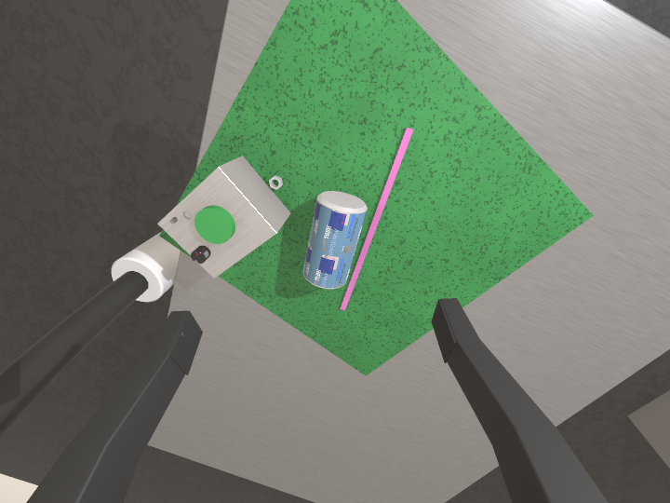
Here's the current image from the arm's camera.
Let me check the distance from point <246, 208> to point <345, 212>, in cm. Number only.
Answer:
12.0
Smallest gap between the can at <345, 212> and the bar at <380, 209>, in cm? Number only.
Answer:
1.8
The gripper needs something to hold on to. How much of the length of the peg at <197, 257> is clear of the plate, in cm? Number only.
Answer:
1.6
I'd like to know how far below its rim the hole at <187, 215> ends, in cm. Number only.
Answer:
0.3
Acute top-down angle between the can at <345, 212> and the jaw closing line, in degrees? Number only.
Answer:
75
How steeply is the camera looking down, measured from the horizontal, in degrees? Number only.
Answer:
62
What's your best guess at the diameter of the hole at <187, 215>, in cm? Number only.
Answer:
1.1
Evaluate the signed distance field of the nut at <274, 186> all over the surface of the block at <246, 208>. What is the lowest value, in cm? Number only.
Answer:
0.5
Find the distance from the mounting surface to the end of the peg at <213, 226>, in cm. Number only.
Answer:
1.0
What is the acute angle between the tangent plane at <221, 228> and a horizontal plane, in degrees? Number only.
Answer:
0
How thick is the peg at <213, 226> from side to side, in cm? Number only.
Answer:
4.7
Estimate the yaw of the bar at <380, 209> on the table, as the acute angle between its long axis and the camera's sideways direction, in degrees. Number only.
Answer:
74
